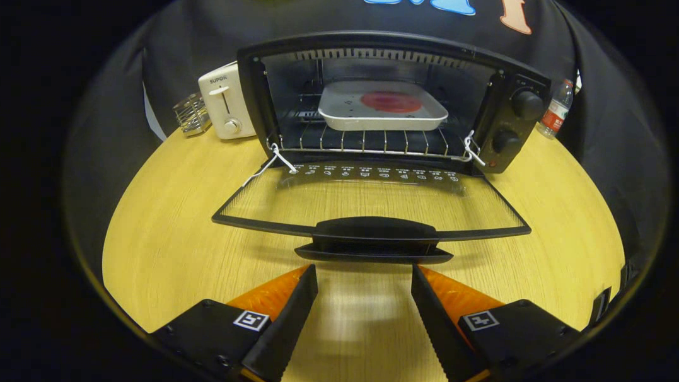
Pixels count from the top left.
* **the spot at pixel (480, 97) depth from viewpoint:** 16.8 cm
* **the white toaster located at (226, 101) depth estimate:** 26.4 cm
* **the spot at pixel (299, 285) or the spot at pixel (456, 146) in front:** The spot at pixel (299, 285)
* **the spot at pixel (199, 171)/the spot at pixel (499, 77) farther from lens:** The spot at pixel (199, 171)
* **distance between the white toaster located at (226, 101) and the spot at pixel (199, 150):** 12.5 cm
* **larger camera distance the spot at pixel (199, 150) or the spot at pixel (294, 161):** The spot at pixel (199, 150)
